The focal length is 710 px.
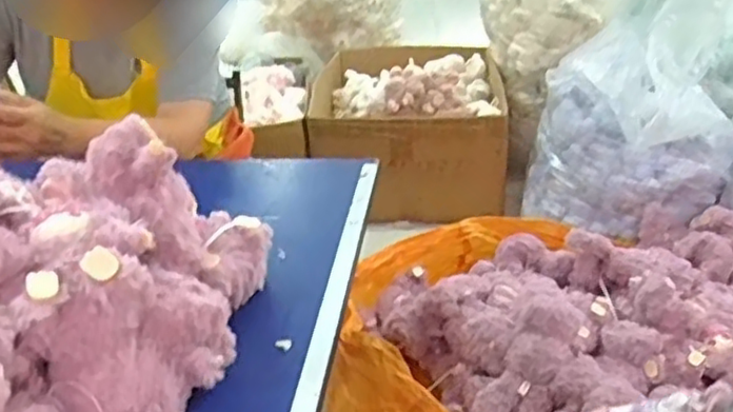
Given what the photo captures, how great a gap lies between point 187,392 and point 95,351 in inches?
3.28

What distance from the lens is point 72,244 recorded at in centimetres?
52.9

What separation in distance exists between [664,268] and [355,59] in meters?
1.07

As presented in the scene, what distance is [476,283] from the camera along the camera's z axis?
1302 millimetres

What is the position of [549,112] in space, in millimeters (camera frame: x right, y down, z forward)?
(400, -205, 1555)

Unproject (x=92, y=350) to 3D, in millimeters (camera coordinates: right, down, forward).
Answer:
(-190, 100, 503)

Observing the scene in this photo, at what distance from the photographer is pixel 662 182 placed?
141.3 cm

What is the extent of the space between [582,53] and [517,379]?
72.2 centimetres

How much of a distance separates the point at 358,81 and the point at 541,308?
105.4cm

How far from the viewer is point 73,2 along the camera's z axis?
1.15 metres

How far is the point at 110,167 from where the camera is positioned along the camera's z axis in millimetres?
599

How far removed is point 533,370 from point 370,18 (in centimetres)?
143.2

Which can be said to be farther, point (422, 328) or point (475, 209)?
point (475, 209)

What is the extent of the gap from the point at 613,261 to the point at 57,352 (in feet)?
3.17

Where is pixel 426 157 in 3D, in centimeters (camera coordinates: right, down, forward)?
(13.8, -11.2, 165.7)

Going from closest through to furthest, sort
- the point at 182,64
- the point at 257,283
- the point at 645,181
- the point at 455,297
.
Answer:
the point at 257,283, the point at 182,64, the point at 455,297, the point at 645,181

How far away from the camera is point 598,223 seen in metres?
1.50

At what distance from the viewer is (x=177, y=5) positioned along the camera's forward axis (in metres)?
1.04

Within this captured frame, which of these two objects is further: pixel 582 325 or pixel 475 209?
pixel 475 209

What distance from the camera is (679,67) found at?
135.3cm

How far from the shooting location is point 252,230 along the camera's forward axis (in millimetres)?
676

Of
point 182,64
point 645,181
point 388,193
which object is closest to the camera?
point 182,64

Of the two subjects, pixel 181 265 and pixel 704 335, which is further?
pixel 704 335
